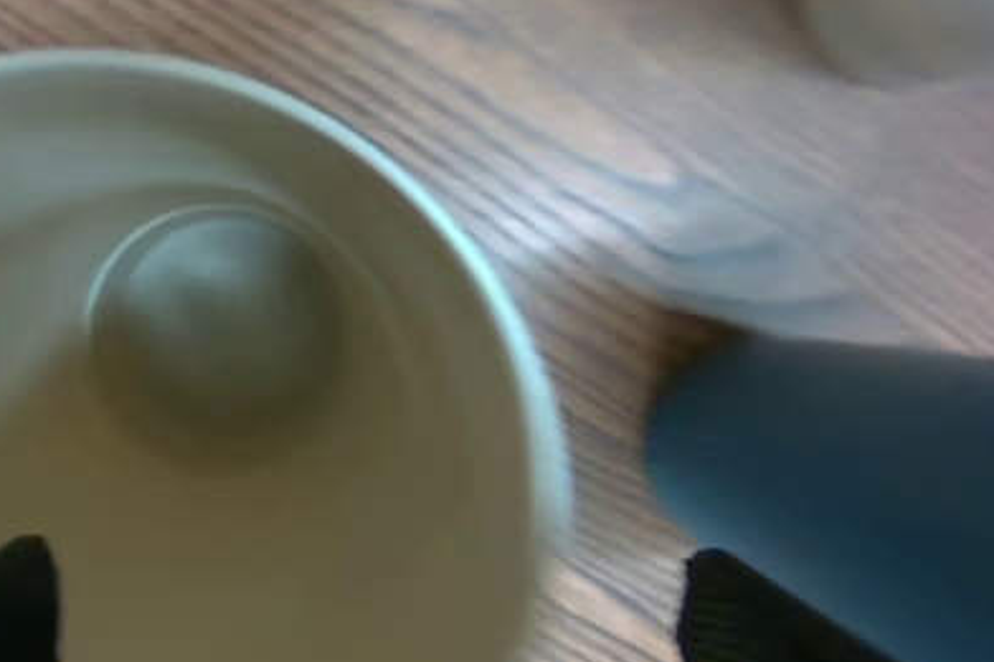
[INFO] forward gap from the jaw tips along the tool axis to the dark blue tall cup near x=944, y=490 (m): 0.03
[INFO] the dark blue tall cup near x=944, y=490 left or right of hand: right
